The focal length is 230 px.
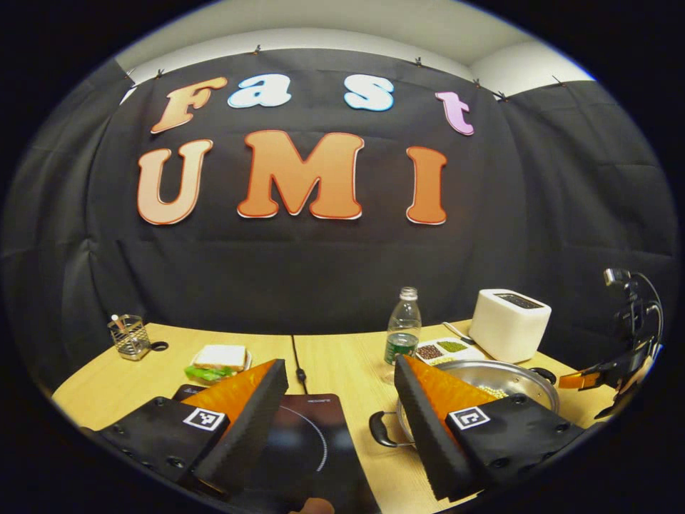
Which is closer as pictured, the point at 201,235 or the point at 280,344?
the point at 280,344

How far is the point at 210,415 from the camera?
5.9 cm

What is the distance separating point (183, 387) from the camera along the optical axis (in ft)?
0.79

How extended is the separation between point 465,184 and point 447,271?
36.9 centimetres

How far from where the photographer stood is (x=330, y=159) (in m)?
0.62

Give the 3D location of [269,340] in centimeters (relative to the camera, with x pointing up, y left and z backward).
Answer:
(-23.9, 18.4, -52.2)

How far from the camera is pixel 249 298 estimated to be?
621 mm

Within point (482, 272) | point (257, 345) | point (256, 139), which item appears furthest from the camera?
point (482, 272)

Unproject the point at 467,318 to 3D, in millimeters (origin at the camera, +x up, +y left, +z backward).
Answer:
(-265, -486, -758)

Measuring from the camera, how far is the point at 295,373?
397mm

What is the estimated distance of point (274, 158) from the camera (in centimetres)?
59.1

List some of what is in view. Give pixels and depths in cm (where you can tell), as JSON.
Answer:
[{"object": "pot", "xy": [507, 374], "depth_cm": 27.4}, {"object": "cable", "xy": [301, 376]}, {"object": "wire holder", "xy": [130, 337]}, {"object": "plate", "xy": [248, 361], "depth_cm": 40.7}, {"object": "cooktop", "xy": [307, 442]}]

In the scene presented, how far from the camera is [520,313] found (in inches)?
13.67

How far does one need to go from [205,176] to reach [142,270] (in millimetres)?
425

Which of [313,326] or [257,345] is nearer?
[257,345]

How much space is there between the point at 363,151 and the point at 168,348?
32.64 inches

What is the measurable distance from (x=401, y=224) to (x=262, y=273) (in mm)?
445

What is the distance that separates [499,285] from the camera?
2.513 ft
